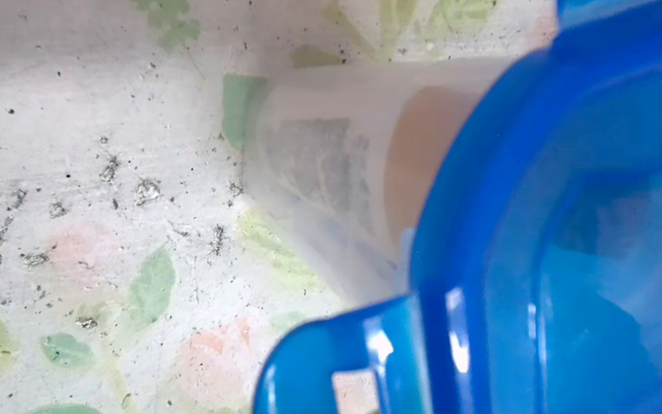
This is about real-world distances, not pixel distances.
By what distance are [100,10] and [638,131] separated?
6.50 inches

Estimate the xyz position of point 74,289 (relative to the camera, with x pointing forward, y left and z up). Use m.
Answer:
(0.183, 0.103, -0.031)

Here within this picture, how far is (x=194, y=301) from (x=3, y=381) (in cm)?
8.0

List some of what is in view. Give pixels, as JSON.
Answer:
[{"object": "blue lid", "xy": [642, 275]}]

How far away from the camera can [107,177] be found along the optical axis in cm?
17.9

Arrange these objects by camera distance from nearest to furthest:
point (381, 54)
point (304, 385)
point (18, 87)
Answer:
point (304, 385), point (18, 87), point (381, 54)

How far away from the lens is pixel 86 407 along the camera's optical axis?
19.6cm

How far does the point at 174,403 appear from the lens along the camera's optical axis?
0.705 feet

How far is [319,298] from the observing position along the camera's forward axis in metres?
0.237

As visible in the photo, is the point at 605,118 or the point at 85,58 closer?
the point at 605,118

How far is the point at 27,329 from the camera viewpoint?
178 mm

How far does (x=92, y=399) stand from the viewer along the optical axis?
197 mm

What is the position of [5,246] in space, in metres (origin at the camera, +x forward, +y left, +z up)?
(0.168, 0.122, -0.014)

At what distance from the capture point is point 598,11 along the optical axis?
6.9 cm

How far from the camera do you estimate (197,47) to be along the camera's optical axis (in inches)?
7.26

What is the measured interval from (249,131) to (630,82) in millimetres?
146

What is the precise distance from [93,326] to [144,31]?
112 mm

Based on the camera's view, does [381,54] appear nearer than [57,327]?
No
